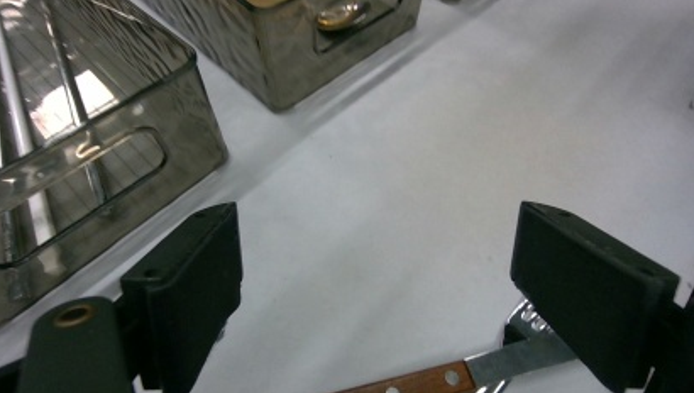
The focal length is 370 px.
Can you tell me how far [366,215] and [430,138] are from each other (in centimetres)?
7.3

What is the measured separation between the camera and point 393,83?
0.27 metres

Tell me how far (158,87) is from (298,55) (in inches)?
3.60

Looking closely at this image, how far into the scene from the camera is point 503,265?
0.20 metres

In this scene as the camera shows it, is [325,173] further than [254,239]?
Yes

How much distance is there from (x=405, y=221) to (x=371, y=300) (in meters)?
0.05

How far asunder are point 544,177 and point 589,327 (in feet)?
0.58

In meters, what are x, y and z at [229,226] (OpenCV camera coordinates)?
(-0.028, 0.007, 0.089)

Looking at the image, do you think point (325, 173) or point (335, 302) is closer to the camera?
point (335, 302)

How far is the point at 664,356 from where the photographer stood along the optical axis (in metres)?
0.06

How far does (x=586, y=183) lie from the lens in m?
0.23

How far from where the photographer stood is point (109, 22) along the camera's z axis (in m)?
0.23

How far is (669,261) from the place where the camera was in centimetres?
20.3

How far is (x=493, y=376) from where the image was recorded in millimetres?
164

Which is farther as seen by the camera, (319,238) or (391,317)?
(319,238)

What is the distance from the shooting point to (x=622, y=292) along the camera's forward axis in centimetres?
6.5

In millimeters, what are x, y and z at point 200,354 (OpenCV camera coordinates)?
(-30, 32, 74)

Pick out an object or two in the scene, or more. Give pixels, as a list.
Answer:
- wood-handled knife [430, 383]
